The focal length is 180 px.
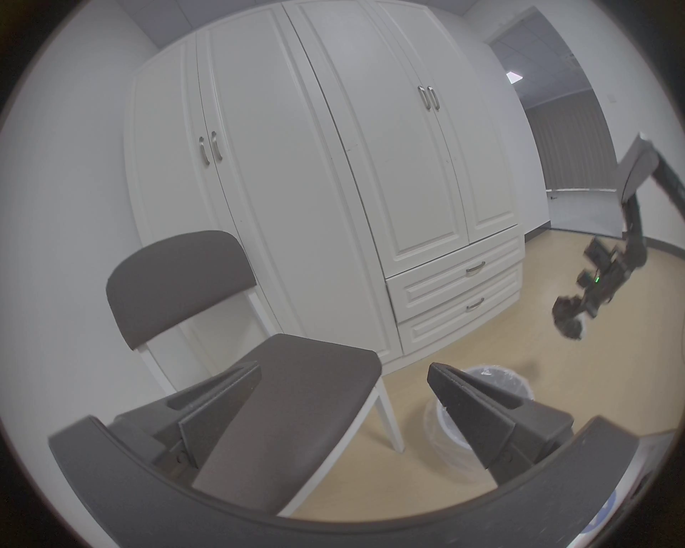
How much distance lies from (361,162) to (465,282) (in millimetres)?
606

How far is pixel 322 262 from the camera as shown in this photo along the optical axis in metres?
0.589

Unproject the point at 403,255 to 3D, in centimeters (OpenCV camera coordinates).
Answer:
(21.4, -6.8, 62.7)

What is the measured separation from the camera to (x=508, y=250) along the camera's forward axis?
685 mm

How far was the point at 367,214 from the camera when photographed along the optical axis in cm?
57.4

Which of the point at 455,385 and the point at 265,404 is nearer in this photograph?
the point at 455,385

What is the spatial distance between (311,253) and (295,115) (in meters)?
0.451

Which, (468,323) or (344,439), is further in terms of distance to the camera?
(468,323)

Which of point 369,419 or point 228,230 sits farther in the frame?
point 369,419

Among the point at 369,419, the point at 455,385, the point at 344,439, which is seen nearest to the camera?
the point at 455,385

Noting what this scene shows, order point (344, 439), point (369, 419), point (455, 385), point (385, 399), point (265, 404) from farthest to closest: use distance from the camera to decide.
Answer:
1. point (369, 419)
2. point (385, 399)
3. point (265, 404)
4. point (344, 439)
5. point (455, 385)

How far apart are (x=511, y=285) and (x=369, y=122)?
1013 mm

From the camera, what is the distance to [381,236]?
1.961ft

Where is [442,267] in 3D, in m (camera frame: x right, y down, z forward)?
(0.378, -0.028, 0.646)

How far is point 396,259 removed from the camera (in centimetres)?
62.5

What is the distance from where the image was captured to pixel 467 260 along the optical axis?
658 millimetres

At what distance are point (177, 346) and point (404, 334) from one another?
1072 mm

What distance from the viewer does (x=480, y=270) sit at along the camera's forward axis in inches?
26.76

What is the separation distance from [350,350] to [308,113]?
680mm

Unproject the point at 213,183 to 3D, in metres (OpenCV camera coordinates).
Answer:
(-0.404, -0.286, 0.472)

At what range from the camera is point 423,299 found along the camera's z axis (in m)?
0.666

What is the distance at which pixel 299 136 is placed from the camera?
1.578 feet

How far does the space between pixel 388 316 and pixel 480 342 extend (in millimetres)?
495
